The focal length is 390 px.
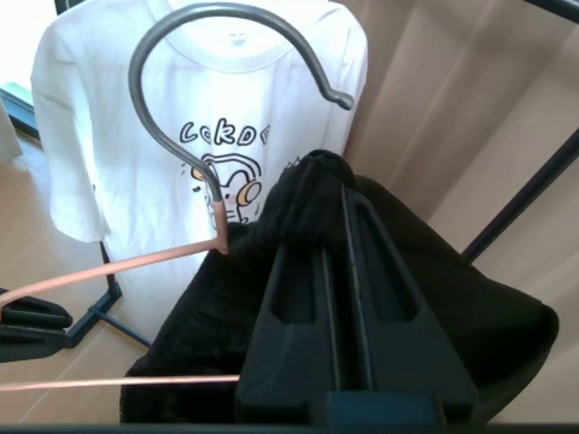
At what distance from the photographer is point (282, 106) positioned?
0.60 m

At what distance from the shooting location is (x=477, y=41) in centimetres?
56.0

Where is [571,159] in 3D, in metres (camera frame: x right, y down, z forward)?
(0.291, -0.059, 0.393)

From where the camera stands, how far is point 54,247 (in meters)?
1.33

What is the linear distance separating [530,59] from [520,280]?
1.606 ft

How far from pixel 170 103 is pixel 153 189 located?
0.511 feet

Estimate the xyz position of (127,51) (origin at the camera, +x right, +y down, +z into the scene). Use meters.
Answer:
(-0.185, -0.191, 0.454)

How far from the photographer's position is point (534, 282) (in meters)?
0.80

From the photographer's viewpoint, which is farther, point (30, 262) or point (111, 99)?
point (30, 262)

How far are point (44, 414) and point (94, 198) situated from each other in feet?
2.58

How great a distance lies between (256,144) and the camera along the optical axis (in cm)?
62.1

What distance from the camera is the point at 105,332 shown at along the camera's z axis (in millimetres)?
1209

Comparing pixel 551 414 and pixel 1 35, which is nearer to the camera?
pixel 551 414

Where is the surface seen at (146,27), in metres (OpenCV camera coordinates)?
(-0.160, -0.214, 0.443)

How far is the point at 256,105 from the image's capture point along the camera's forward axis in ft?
1.89

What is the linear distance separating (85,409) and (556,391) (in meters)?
1.24

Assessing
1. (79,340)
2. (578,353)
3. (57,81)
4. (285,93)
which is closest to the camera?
(57,81)

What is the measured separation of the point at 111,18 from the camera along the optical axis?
1.392 feet

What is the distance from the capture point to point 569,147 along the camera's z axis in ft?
1.27

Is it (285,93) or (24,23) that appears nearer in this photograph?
(285,93)

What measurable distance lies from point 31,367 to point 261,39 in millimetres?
1105

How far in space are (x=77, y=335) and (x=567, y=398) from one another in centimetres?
135.7

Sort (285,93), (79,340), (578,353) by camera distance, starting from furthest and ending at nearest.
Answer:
(79,340), (578,353), (285,93)
